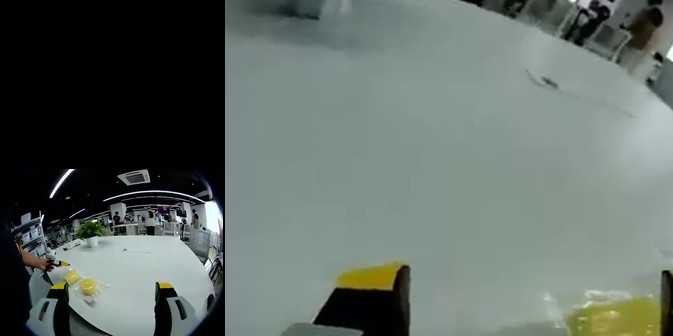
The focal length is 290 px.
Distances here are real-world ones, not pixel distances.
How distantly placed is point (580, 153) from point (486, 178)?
0.161 metres

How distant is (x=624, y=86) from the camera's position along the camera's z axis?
0.763m

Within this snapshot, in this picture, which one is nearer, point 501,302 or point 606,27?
point 501,302

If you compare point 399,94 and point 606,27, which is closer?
point 399,94

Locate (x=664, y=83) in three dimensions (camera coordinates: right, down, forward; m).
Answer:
(1.087, -0.430, 1.142)

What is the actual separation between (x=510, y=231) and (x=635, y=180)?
233 millimetres

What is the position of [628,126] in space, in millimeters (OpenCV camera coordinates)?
(351, -77, 489)

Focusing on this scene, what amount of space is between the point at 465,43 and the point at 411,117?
307 millimetres

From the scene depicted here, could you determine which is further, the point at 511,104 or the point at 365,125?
the point at 511,104

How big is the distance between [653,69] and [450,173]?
14.768 ft

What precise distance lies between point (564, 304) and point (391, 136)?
0.638 ft

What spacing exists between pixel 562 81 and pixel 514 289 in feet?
1.611

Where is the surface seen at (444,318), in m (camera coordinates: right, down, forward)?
(-0.008, 0.086, 0.152)

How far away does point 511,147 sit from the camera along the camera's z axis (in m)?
0.305

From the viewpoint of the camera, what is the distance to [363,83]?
30.9 cm

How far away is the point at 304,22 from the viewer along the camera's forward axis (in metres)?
0.378

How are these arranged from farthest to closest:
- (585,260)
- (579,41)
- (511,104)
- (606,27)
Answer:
(579,41), (606,27), (511,104), (585,260)

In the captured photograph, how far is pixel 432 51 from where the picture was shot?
441mm

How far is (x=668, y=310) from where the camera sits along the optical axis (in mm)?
67

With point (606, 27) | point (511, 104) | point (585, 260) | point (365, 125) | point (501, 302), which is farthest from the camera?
point (606, 27)

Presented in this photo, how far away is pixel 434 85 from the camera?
35.4cm

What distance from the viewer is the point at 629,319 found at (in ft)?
0.418

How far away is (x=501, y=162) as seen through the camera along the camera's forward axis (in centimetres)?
27.8
